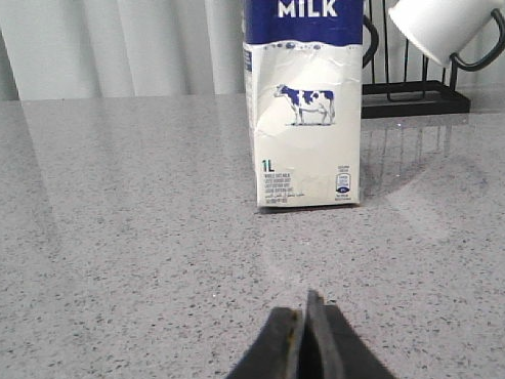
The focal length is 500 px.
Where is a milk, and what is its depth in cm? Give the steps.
Position in the image: (303, 43)
Endpoints: (247, 103), (361, 103)
Span in the image = 361 − 247 = 114 px
Real span ≈ 7.4 cm
Depth = focal length × real span / span in the image = 500 × 7.4 / 114 = 32.5 cm
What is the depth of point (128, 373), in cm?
21.8
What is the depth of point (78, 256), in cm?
31.4
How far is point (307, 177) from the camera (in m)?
0.346
